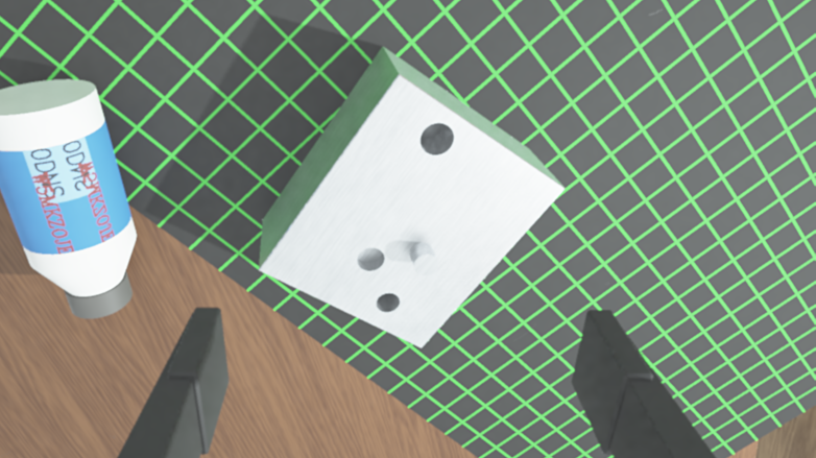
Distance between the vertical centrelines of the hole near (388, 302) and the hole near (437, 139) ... 9.1 centimeters
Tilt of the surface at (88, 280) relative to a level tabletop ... 32°
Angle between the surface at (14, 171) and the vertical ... 73°
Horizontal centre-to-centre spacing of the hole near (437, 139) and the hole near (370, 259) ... 6.8 centimeters
